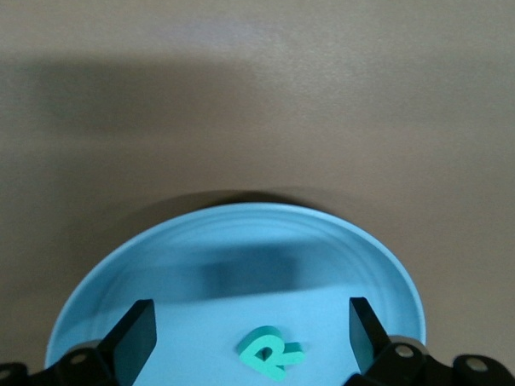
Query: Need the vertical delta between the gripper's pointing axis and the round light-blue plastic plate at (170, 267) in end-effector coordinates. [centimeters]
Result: Up 1.6 centimeters
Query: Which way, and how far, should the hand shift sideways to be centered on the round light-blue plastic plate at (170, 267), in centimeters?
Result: Left 4.2 centimeters
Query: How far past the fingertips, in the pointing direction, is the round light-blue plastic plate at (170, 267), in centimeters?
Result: 0.6 centimeters
